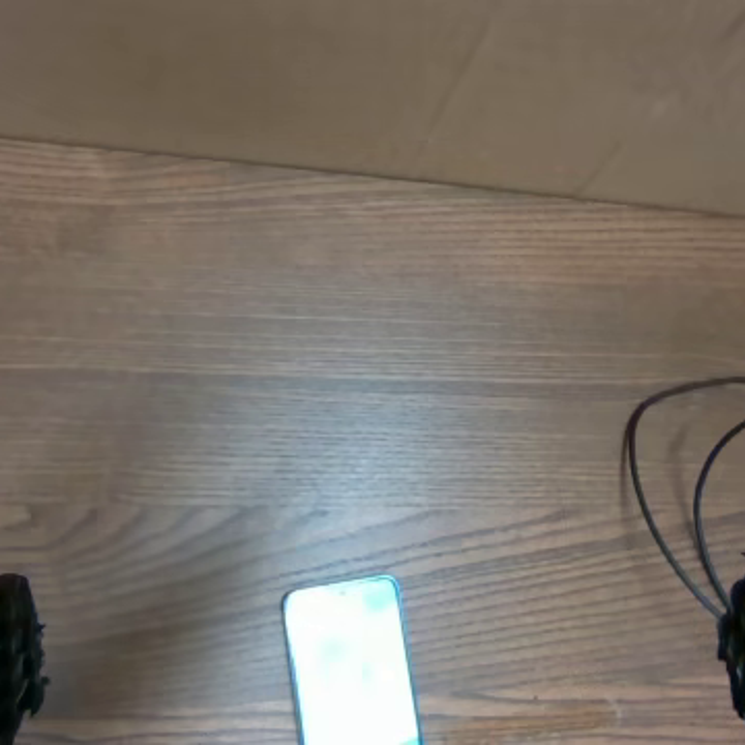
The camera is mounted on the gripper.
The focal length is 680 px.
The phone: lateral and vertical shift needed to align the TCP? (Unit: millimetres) Left 6 mm / down 296 mm
